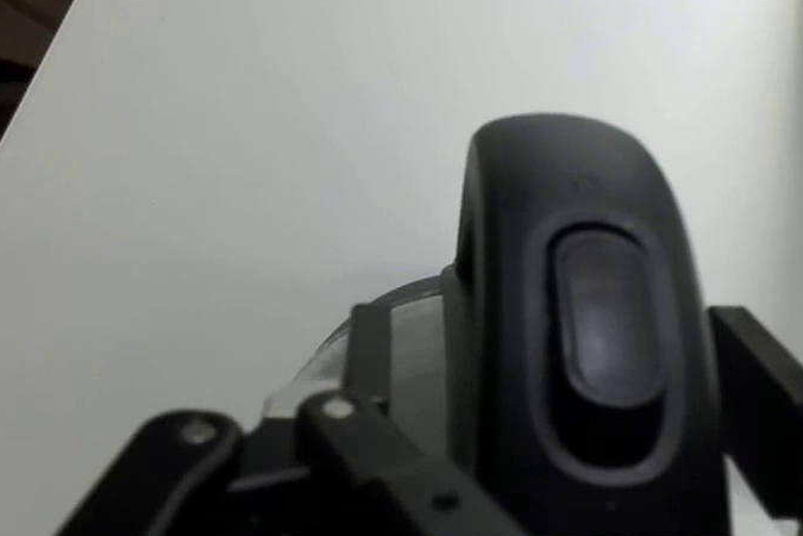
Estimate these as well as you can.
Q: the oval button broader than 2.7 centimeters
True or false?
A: False.
